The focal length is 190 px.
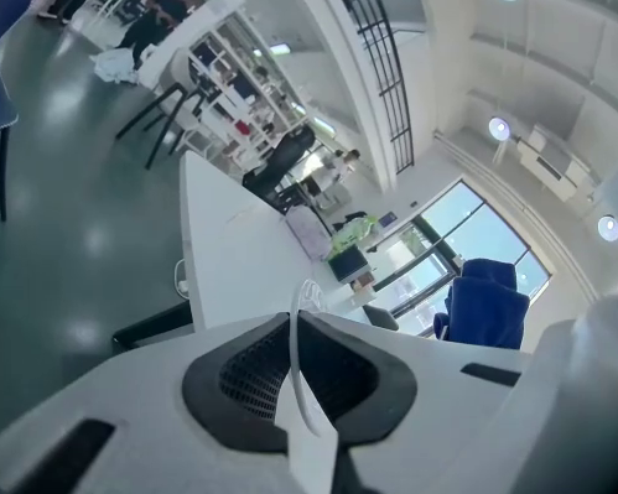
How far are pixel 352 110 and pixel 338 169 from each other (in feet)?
4.641

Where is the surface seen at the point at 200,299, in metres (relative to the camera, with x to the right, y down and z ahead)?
(-0.089, 0.046, 0.141)

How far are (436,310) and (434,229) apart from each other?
1947mm

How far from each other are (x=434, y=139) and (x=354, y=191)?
290.5cm

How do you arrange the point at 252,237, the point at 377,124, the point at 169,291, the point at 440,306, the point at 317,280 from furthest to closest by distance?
the point at 440,306 → the point at 377,124 → the point at 169,291 → the point at 317,280 → the point at 252,237

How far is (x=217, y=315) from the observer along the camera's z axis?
0.483 ft

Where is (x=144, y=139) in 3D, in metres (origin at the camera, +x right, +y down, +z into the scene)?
(-1.383, -0.875, 1.067)

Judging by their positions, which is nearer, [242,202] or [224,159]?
[242,202]

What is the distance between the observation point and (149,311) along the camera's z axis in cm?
68.8

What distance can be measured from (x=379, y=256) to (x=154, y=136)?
16.416 ft

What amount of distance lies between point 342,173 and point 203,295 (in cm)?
300.6

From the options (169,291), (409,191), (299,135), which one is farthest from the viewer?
(409,191)

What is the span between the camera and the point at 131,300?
0.632 m

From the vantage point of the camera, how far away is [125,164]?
2.737ft

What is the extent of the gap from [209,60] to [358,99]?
2.447 meters

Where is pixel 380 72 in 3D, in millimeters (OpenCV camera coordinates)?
(1442, -3154, 2521)

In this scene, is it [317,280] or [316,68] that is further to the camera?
[316,68]

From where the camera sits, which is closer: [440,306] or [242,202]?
[242,202]

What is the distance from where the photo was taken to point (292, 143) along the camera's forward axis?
1423mm

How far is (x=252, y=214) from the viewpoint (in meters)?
0.340

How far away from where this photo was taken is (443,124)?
4097mm

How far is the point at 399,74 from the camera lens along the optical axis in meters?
2.597

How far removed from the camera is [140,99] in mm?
1172
